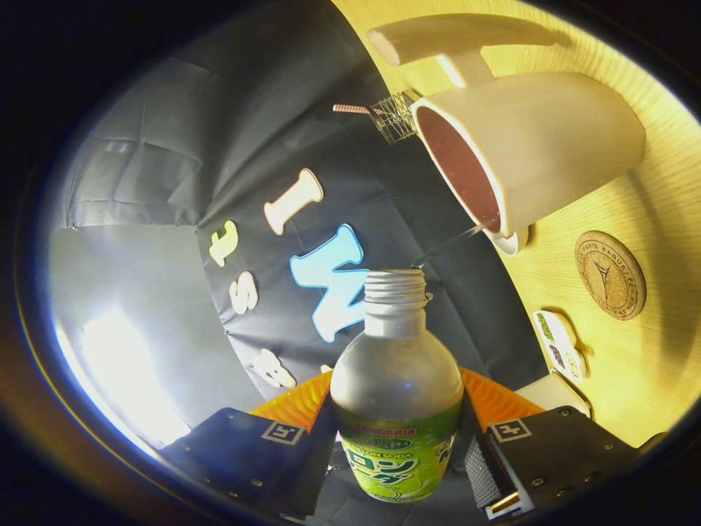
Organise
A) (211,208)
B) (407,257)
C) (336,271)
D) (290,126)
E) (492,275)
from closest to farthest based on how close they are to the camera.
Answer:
(492,275)
(407,257)
(336,271)
(290,126)
(211,208)

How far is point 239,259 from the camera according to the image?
1010 mm

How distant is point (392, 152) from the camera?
66.8 cm

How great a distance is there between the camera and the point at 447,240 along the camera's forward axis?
1.937 feet

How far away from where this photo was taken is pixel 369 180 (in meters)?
0.701

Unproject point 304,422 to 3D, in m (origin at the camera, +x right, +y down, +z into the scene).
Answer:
(-0.024, 0.074, 0.077)

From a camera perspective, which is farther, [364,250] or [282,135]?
[282,135]

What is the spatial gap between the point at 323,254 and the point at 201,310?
0.984 meters

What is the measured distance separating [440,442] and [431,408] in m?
0.032

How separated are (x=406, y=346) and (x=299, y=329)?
2.647 feet

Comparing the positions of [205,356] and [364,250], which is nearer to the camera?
[364,250]

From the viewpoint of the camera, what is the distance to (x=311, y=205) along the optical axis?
2.647 feet

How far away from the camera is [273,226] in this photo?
0.896 m

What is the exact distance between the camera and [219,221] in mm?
1109

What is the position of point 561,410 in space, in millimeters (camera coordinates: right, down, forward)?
(77, 66, 46)

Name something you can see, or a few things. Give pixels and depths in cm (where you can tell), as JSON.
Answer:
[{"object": "white block", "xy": [552, 391], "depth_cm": 24.8}, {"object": "round cork coaster", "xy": [610, 275]}, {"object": "wooden table", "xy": [683, 218]}, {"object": "white cup", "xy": [545, 147], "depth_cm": 3.8}, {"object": "stem", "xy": [464, 36]}, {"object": "clear bottle", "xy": [396, 380]}]

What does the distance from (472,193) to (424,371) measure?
3.58 inches

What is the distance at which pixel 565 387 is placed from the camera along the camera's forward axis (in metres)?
0.229
